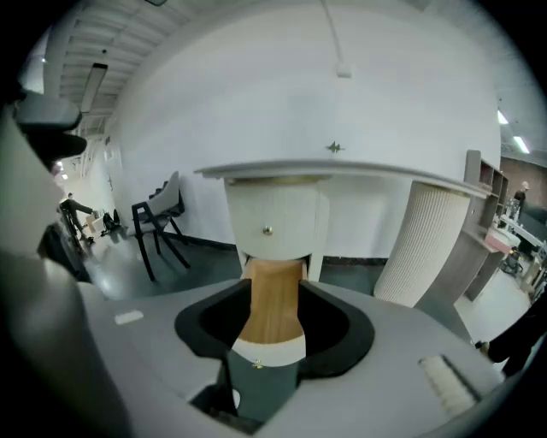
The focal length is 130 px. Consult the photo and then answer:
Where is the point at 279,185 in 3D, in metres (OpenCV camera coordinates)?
(0.007, -0.072, 0.292)

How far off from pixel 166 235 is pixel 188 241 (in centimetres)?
53.2

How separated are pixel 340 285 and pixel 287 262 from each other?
1.902 ft

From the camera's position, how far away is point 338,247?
873mm

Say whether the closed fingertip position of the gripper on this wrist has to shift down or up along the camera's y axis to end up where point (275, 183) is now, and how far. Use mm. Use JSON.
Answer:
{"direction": "up", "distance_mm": 129}

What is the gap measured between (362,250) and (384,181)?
50.1 cm

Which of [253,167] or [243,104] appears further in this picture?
[243,104]

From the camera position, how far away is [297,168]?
221 mm

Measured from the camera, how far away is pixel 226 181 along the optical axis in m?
0.348

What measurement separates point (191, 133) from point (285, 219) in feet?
3.536

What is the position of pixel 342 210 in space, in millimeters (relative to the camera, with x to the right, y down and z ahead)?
(424, -43, 771)

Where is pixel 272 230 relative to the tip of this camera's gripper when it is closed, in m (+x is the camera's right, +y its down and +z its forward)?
(-0.002, -0.018, 0.221)

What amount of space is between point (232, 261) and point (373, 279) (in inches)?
43.88

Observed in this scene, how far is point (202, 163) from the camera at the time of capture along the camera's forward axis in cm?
88.7

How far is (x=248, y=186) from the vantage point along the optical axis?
307mm

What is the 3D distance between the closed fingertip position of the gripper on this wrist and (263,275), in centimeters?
44.9

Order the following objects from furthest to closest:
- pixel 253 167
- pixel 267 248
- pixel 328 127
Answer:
pixel 328 127 → pixel 267 248 → pixel 253 167

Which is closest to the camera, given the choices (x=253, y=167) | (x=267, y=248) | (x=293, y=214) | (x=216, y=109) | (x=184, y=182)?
(x=253, y=167)

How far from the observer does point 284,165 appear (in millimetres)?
211

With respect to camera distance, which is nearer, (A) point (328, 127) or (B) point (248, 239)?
(B) point (248, 239)

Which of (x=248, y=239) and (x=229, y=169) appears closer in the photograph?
(x=229, y=169)

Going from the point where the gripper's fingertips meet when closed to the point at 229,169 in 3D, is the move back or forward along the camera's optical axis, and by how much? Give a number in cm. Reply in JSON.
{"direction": "forward", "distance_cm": 11.6}

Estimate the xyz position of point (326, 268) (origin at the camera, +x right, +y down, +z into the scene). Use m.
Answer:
(0.384, 0.395, 0.915)

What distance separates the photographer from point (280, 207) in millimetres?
307

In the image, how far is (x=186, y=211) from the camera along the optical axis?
1.129 meters

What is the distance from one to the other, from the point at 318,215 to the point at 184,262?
110.3 cm

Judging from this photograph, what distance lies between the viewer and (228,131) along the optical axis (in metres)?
0.744
